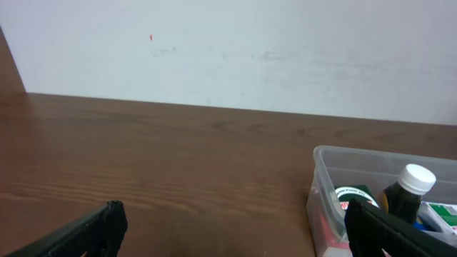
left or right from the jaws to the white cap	right
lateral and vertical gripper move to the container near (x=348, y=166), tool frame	0.166 metres to the right, then 0.118 metres down
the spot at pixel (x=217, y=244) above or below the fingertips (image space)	below
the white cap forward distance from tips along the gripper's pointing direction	0.129 metres
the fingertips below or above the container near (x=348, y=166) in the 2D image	below
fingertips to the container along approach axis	0.198 metres
